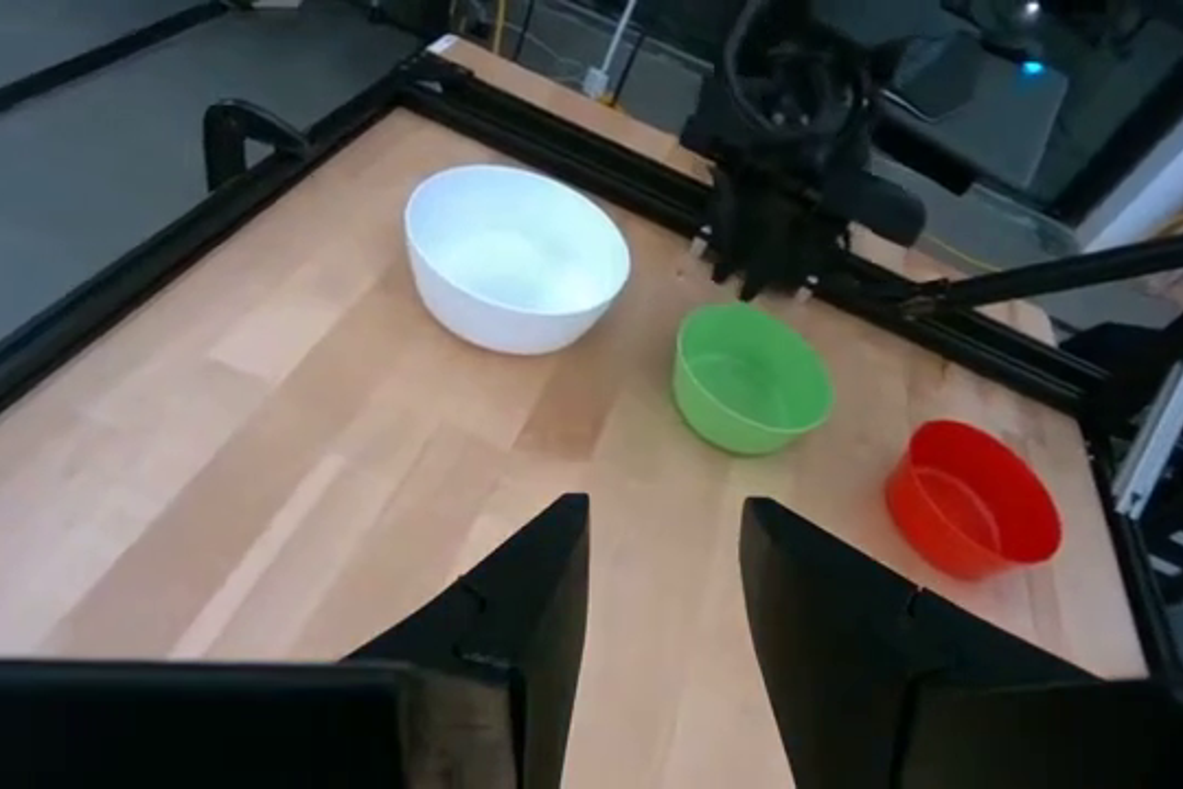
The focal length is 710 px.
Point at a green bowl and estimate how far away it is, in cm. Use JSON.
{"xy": [754, 395], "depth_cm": 54.7}
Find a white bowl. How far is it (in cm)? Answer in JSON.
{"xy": [515, 248], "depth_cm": 55.1}
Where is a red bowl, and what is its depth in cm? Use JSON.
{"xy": [973, 511], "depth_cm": 54.1}
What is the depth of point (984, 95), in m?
1.045
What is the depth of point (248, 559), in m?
0.351
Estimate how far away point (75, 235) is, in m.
1.615
